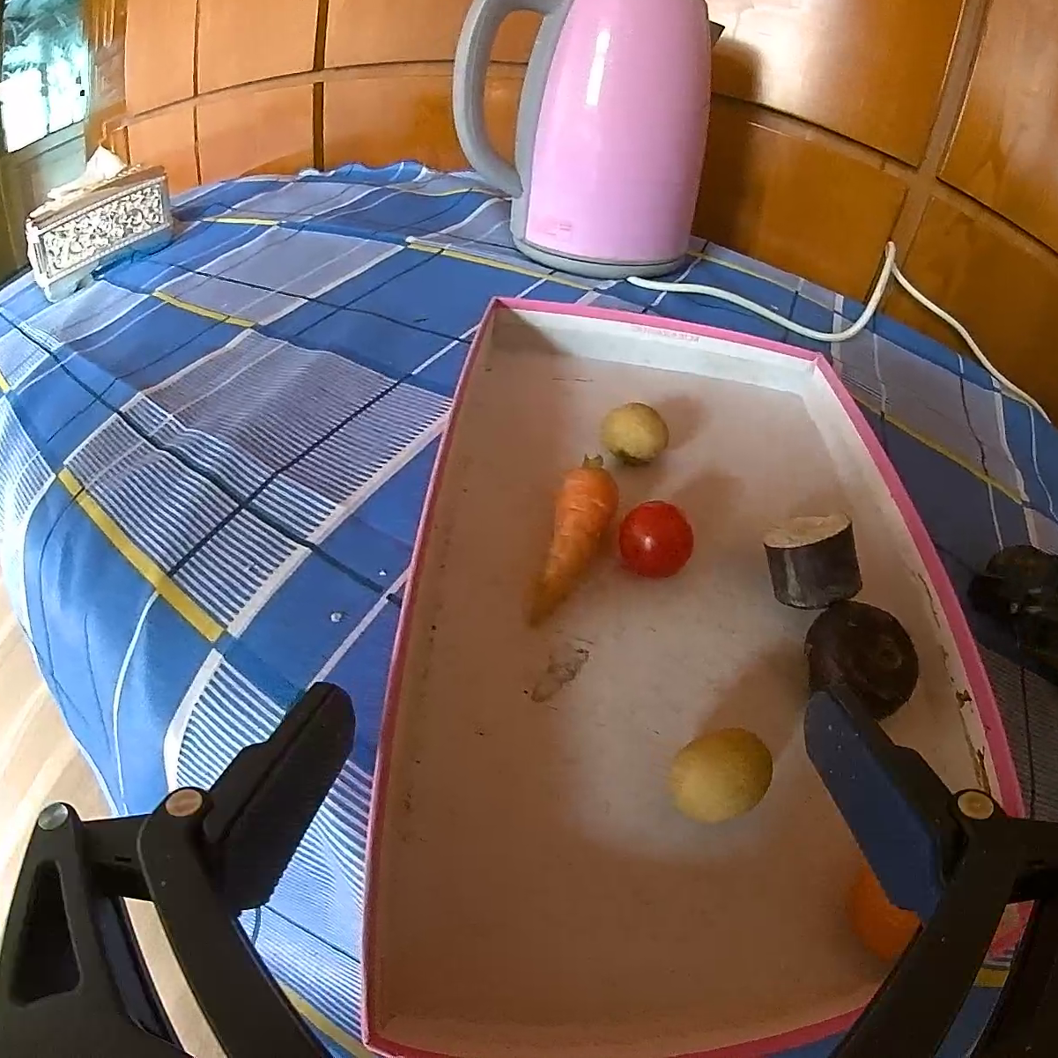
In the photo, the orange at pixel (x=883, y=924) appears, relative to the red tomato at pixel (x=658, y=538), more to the right.
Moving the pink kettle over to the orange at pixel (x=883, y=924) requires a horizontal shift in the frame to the right.
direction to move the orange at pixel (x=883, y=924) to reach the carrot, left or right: left
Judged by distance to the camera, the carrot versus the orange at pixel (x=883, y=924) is farther.
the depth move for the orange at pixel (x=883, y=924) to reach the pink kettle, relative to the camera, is farther
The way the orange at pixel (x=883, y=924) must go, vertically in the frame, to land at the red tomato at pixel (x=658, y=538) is up.
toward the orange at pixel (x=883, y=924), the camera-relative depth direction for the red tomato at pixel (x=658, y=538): closer
